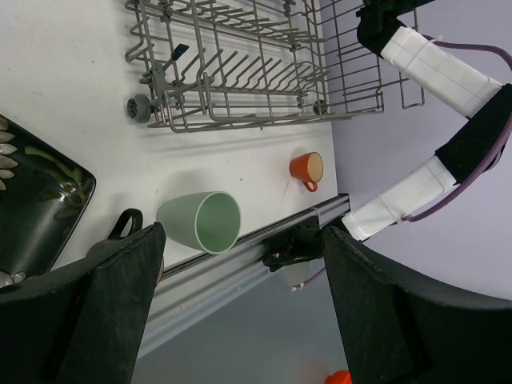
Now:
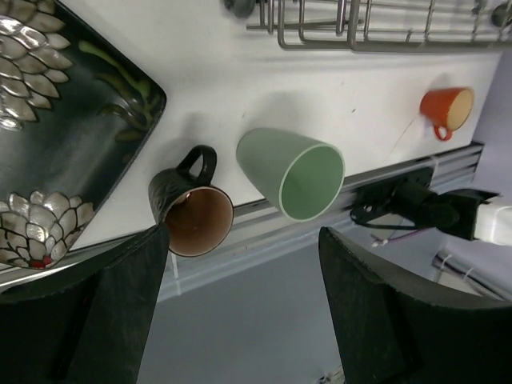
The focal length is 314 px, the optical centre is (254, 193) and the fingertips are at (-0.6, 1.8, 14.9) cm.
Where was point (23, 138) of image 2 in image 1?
out of view
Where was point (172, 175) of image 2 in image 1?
[105, 242]
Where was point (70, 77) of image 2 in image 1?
[15, 173]
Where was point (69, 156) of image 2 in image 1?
[14, 237]
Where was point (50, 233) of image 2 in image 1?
out of view
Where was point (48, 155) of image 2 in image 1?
out of view
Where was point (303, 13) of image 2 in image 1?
[183, 109]
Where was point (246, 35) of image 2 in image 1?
[148, 135]
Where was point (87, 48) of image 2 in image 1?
[31, 151]
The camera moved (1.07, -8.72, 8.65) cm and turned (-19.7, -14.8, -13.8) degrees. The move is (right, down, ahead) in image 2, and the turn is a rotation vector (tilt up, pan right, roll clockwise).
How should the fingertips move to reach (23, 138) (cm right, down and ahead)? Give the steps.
In image 1: out of view, so can't triangulate
Estimated depth ~ 24.0 cm
Right of the camera ~ -17.9 cm
Down from the camera ~ -4.3 cm
From the fingertips = (right, down, depth) - fingertips = (-17.9, -4.3, 24.0) - (-0.6, 1.8, 14.9) = (-17.3, -6.1, 9.1) cm
Between the fingers? no
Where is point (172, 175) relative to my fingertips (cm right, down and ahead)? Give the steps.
In image 1: (105, 242)
Lens distortion: small
Without the rotation = (105, 242) rotated by (19.7, 14.8, 13.8) degrees = (199, 108)
Shift in y = 108 - 175 = -67 px
Pixels from centre = 108 - 193 = -85 px
Depth = (focal length * move down - pixels from centre * move ahead) / shift = (314 * (-8.72) - (-85) * 8.65) / (-67) = (-2738.08 - (-735.25)) / (-67) = -2002.83 / (-67) = 29.9 cm
Right of the camera = (x - centre x) * depth / focal length = (172 - 254) * 29.9 / 314 = -7.8 cm
Down from the camera = (y - centre y) * depth / focal length = (175 - 193) * 29.9 / 314 = -1.7 cm
From the fingertips = (right, down, depth) - fingertips = (-7.8, -1.7, 29.9) - (-0.6, 1.8, 14.9) = (-7.2, -3.5, 15.0) cm
Between the fingers? no
